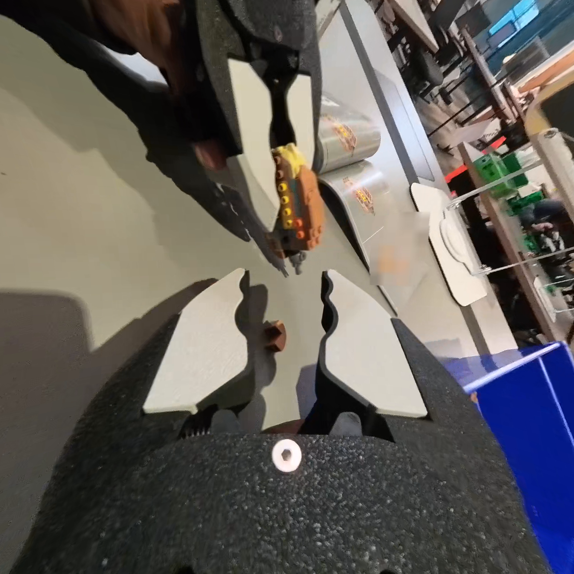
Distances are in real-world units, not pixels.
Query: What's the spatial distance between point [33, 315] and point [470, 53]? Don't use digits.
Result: Four thousand nine hundred fifty-five millimetres.
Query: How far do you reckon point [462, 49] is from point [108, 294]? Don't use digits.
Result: Five thousand forty-nine millimetres.
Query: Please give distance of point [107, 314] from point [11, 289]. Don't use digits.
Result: Forty millimetres.
